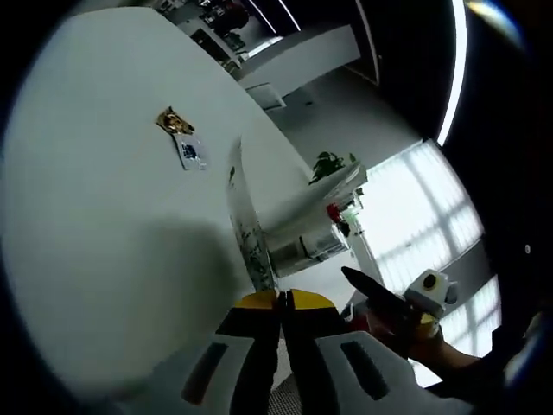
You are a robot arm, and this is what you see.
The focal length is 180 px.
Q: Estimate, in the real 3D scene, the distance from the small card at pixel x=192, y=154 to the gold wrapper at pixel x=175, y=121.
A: around 6.7 centimeters
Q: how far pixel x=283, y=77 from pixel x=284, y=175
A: around 257.4 centimeters
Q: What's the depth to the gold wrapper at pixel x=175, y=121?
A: around 22.9 centimeters
